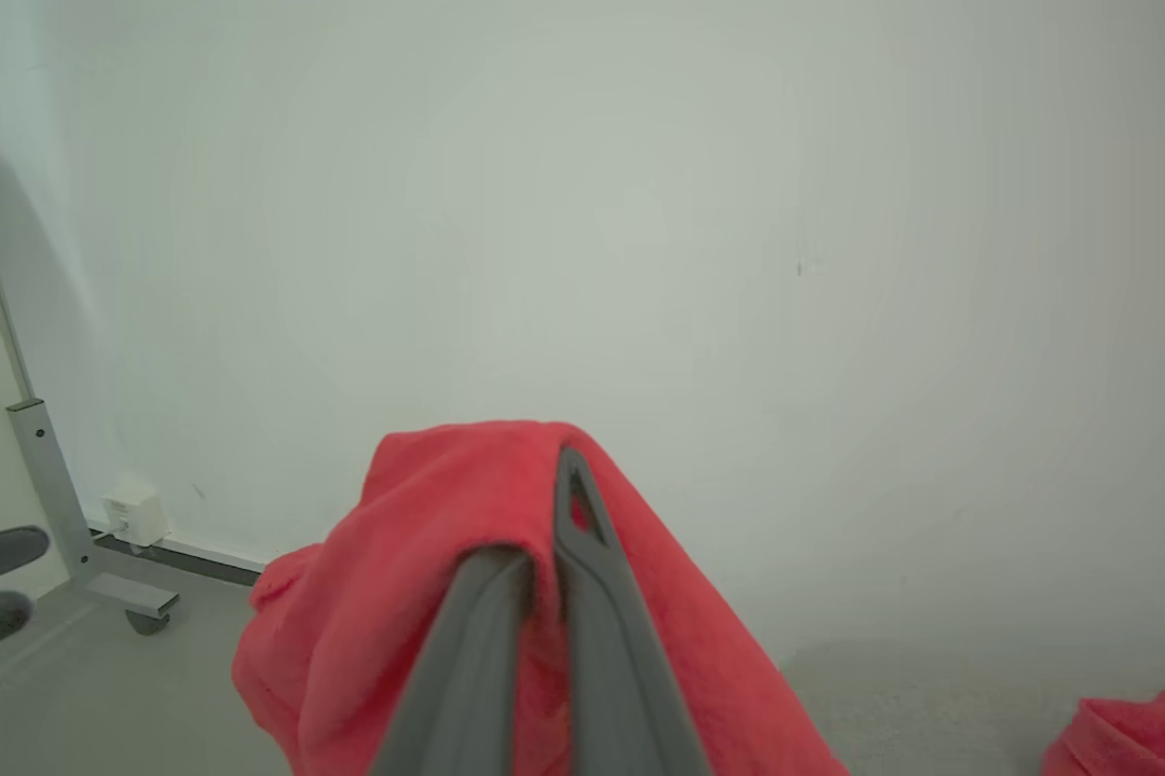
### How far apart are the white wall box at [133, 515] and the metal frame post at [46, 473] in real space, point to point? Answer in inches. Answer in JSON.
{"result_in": 6.7}

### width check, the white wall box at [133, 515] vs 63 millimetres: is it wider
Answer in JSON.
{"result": true}

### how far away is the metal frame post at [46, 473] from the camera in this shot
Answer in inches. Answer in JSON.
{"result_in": 29.1}

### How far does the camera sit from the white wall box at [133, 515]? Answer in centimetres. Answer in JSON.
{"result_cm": 88.6}

